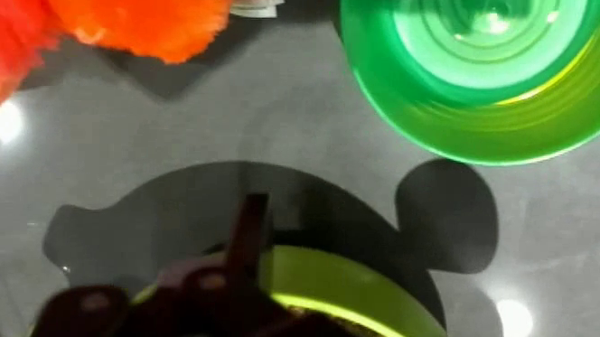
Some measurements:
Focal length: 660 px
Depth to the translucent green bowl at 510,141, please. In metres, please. That's 0.266 m.
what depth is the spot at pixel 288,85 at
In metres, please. It's roughly 0.304 m from the lens.
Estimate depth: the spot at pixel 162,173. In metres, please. That's 0.330 m.
